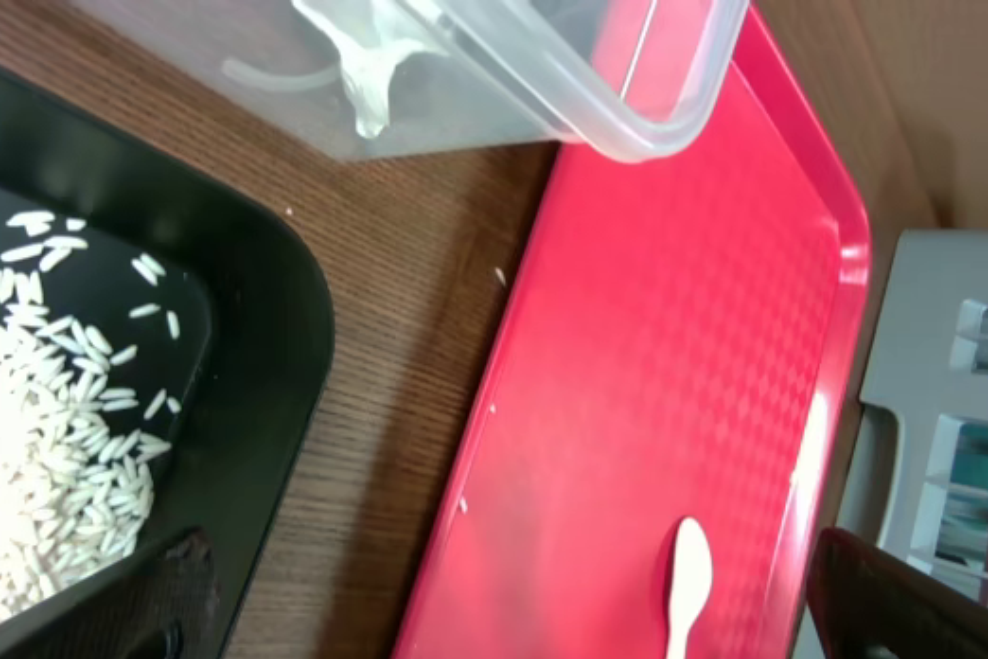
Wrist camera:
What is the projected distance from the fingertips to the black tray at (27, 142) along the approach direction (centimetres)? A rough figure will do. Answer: 4 centimetres along the approach axis.
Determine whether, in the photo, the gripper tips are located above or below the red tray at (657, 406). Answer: In the photo, the gripper tips are below the red tray at (657, 406).
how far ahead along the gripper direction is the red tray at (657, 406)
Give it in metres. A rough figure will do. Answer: 0.16 metres from the fingertips.
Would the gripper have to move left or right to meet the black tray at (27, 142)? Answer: Looks like left.
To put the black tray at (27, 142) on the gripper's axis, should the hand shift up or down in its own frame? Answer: Go up.
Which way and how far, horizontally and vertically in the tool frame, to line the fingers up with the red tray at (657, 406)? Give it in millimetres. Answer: Shift 63 millimetres to the right and 74 millimetres down.
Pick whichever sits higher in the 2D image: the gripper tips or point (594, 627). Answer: The gripper tips are higher in the 2D image.
